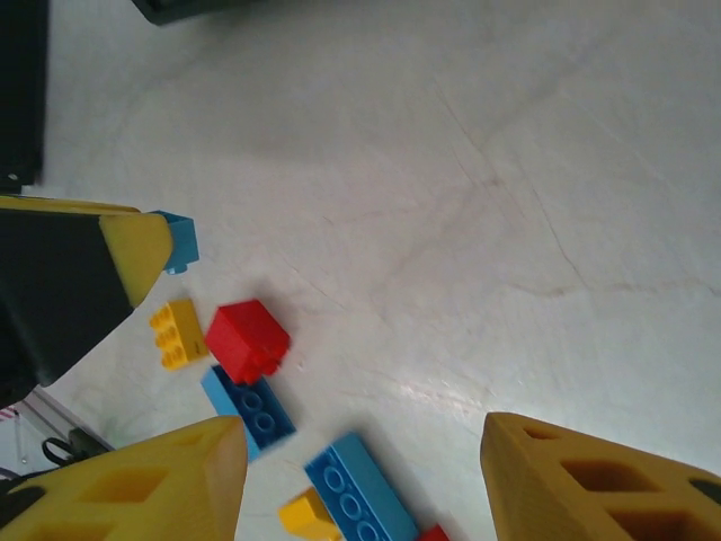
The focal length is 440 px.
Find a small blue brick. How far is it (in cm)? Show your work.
Position in the image: (266, 422)
Edges: (221, 366), (273, 444)
Apparent size = √((273 - 221)² + (444 - 366)²) = 94 px
True size ≈ 6.0 cm
Depth = focal length × true size / apparent size = 440 × 6.0 / 94 = 28.1 cm
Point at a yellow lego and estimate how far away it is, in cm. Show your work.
Position in the image: (178, 335)
Edges: (167, 304), (187, 364)
Apparent size = √((187 - 167)² + (364 - 304)²) = 63 px
True size ≈ 4.7 cm
Depth = focal length × true size / apparent size = 440 × 4.7 / 63 = 32.8 cm
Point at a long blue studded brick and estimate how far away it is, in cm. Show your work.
Position in the image: (364, 506)
Edges: (332, 518), (387, 482)
Apparent size = √((387 - 332)² + (518 - 482)²) = 66 px
True size ≈ 3.7 cm
Depth = focal length × true size / apparent size = 440 × 3.7 / 66 = 24.7 cm
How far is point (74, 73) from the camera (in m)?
0.428
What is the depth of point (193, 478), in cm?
6.6
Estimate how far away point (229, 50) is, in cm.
29.1
